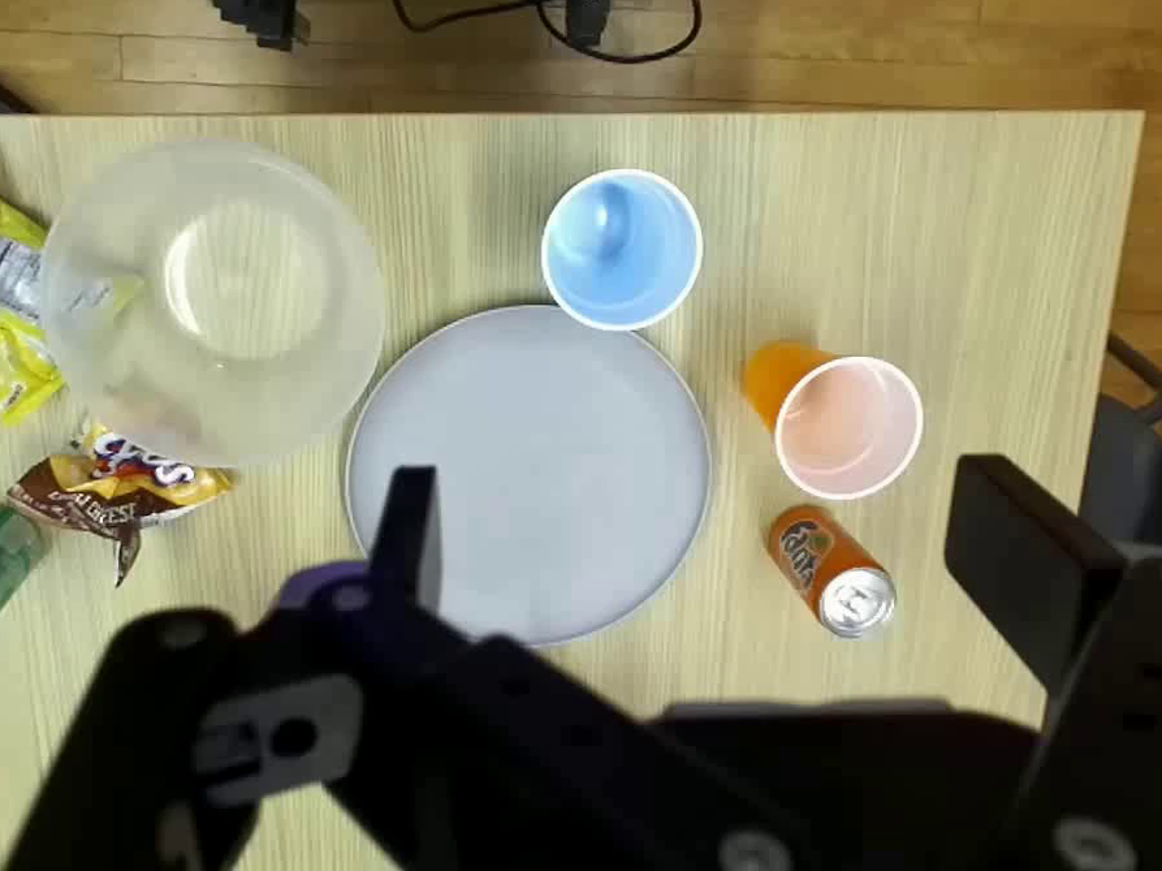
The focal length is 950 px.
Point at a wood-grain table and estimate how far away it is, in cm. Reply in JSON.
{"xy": [1015, 271], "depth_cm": 68.3}
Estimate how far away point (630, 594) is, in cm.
73.1
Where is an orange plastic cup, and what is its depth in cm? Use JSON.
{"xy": [842, 425], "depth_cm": 68.6}
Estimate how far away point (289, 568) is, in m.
0.706
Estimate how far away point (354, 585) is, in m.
0.119
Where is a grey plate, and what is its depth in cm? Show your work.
Position in the image: (535, 469)
Opposite edges: (402, 356), (666, 581)
Size in pixels = √((666 − 402)² + (581 − 356)²) = 347 px
Real size ≈ 26.4 cm
Distance from the camera = focal length × real size / size in pixels = 950 × 26.4 / 347 = 72.3 cm
